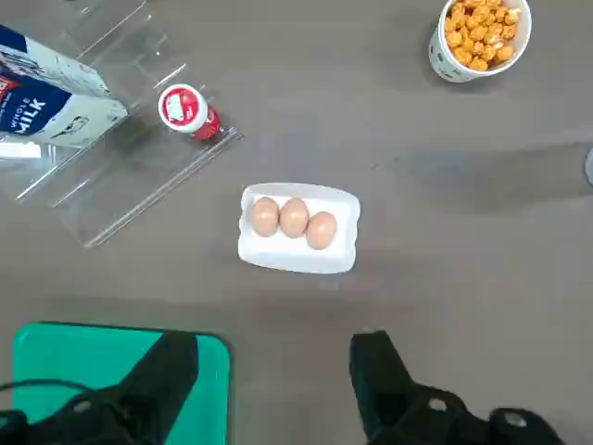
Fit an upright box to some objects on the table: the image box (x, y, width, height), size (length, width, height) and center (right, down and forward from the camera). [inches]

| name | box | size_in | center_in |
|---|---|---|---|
| white tray | [238, 183, 122, 90] | [6.7, 5.0, 1.3] | [0.1, 0.3, 21.0] |

